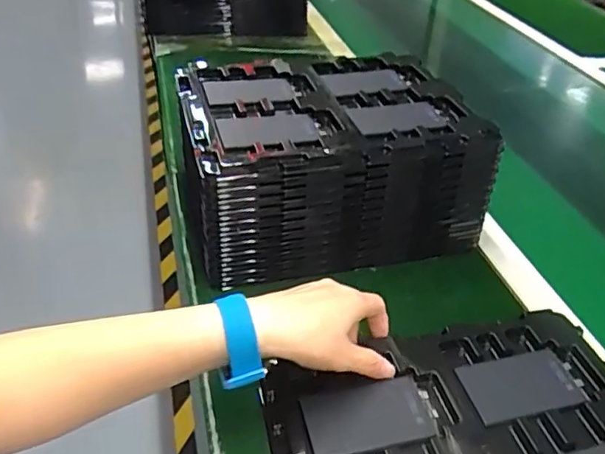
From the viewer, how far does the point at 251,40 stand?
0.90 meters

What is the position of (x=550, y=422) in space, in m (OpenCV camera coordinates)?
(0.174, 0.137, 0.397)

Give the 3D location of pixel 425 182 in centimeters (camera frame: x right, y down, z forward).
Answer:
(10.6, -3.8, 49.1)

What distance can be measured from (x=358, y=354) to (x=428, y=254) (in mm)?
178

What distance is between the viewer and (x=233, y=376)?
35.5cm

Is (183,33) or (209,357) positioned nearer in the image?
(209,357)

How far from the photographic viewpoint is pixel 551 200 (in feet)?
1.94

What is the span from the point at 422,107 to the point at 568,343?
24.2 cm

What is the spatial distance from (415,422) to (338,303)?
9.9cm

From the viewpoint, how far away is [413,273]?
0.53m

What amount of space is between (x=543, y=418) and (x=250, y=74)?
0.39 m

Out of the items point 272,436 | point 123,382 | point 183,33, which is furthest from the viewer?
point 183,33

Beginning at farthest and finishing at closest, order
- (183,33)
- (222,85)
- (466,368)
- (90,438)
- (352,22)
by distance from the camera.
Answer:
(352,22) > (183,33) > (90,438) > (222,85) > (466,368)

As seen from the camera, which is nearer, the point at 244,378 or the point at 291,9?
the point at 244,378

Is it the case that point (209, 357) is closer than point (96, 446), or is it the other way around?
point (209, 357)

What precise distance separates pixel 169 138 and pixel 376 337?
1.209ft

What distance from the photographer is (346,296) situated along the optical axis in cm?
40.6

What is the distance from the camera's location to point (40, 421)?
34.5cm

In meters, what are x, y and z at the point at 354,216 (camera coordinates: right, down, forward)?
(0.045, -0.009, 0.491)

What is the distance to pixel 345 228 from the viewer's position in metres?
0.50

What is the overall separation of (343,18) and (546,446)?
94.7 cm

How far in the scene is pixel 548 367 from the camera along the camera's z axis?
43.4 centimetres

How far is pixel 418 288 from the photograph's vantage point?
0.51 m
